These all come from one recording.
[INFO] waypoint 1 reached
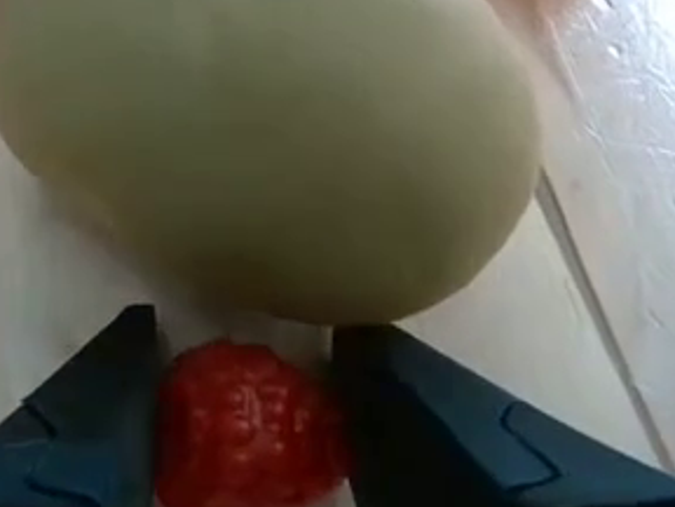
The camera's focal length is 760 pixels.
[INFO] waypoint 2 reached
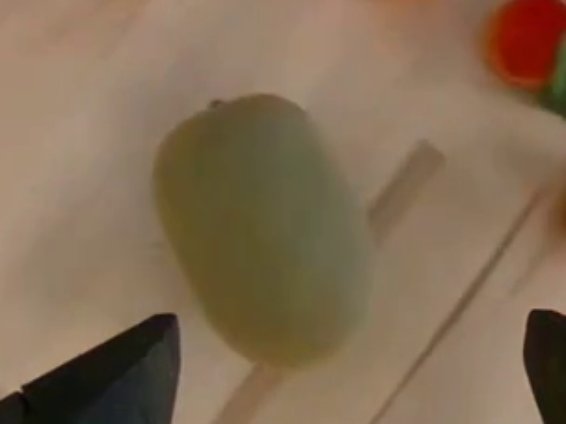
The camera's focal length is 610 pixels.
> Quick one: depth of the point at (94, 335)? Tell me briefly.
Looks like 0.178 m.
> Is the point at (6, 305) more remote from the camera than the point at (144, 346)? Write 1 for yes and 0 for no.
1
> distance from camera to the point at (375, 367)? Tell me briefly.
Approximately 0.192 m.
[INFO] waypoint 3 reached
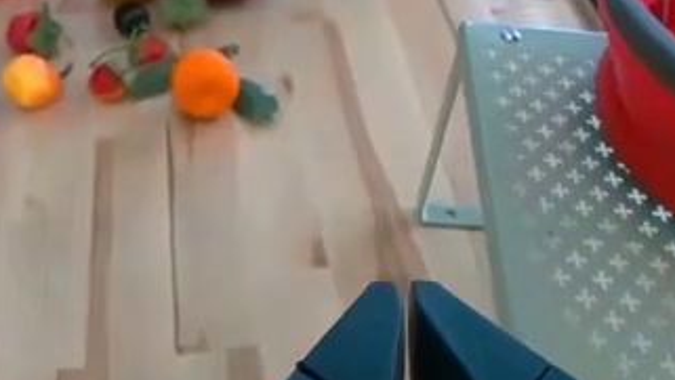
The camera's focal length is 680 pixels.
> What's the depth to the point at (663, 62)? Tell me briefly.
0.199 m or so.
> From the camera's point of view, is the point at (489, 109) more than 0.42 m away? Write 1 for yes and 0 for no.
0
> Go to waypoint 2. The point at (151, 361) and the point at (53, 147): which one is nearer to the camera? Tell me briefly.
The point at (151, 361) is nearer.
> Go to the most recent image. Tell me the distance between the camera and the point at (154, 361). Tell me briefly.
The point at (154, 361) sits about 0.344 m away.
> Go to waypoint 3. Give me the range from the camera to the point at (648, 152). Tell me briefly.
Its depth is about 0.243 m.
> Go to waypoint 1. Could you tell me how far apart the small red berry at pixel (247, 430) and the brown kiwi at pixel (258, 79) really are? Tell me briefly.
About 0.040 m.
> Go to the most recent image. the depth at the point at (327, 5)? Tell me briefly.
The camera is 0.545 m from the point at (327, 5).
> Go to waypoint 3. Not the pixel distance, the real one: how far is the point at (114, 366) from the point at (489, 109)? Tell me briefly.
The distance is about 0.219 m.
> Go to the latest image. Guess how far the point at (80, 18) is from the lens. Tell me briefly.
0.504 m, roughly.
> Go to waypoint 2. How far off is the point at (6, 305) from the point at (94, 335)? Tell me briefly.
0.025 m or so.
